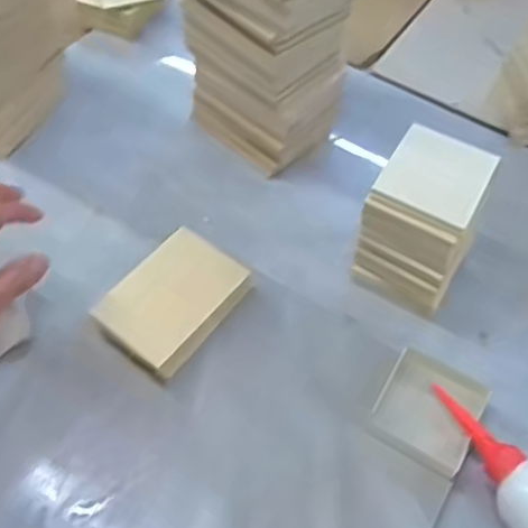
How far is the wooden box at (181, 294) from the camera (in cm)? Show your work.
Opposite edges: (216, 247), (125, 351)
True span ≈ 11.2 cm
Apparent span = √((216 - 125)² + (351 - 247)²) = 138 px
Focal length ≈ 660 px
Depth = focal length × true span / apparent span = 660 × 11.2 / 138 = 53.6 cm
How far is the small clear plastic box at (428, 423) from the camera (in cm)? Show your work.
Opposite edges: (375, 400), (468, 450)
True span ≈ 7.8 cm
Apparent span = √((468 - 375)² + (450 - 400)²) = 106 px
Depth = focal length × true span / apparent span = 660 × 7.8 / 106 = 48.6 cm
